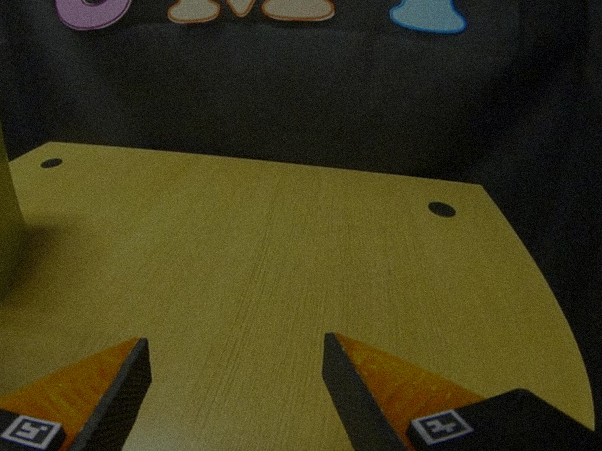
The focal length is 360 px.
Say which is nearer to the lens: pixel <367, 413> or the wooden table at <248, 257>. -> pixel <367, 413>
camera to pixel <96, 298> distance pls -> 12.9 in
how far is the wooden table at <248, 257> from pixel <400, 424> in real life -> 13.9 in
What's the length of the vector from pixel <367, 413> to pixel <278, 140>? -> 26.7 in
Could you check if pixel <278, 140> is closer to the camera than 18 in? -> no
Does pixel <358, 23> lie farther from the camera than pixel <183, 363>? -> yes
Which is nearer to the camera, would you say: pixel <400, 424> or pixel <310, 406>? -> pixel <400, 424>
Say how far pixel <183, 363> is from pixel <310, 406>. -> 4.5 in
